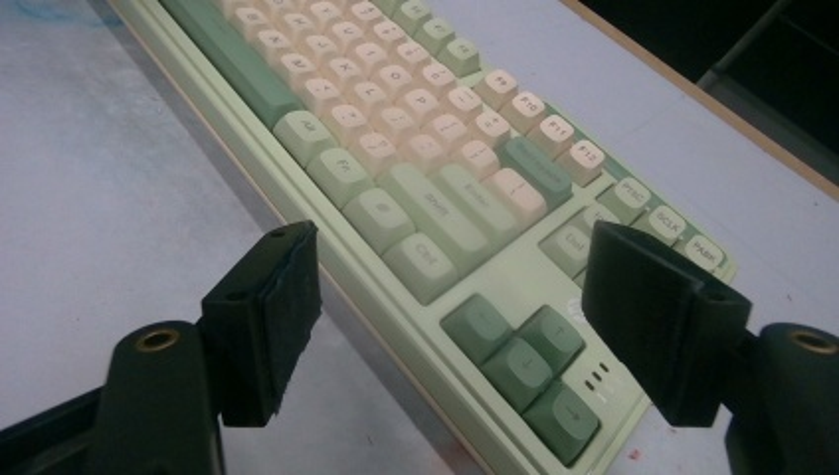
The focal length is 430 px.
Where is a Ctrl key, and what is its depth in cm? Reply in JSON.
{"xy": [414, 258], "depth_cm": 14.7}
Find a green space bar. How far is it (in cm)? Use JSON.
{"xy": [272, 101], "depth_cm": 17.1}
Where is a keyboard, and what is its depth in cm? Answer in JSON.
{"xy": [392, 139], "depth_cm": 18.1}
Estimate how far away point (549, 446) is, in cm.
12.7
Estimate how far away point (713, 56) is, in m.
1.368
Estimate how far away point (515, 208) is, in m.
0.176
